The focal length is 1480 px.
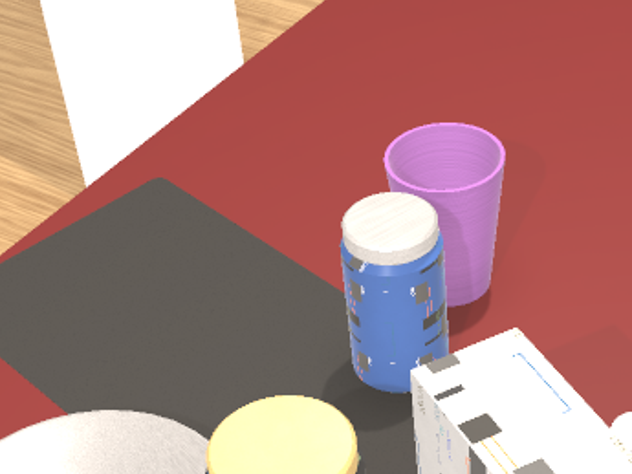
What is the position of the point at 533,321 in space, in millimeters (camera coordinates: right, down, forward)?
(154, 59, 1039)

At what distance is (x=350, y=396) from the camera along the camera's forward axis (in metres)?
0.997

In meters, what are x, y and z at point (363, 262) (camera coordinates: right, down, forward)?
(0.030, 0.016, 0.932)

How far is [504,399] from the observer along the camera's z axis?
0.670 metres

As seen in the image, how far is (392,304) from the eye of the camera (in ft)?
3.082

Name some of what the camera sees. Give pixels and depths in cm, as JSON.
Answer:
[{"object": "jar", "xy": [394, 288], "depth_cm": 93.1}, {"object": "cup", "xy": [457, 209], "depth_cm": 99.4}]

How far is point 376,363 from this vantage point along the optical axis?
97.6 cm

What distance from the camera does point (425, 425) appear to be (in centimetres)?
69.9

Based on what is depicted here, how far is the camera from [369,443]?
0.960 m

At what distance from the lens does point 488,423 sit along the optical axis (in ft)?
2.163

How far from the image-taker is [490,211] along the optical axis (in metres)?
1.013
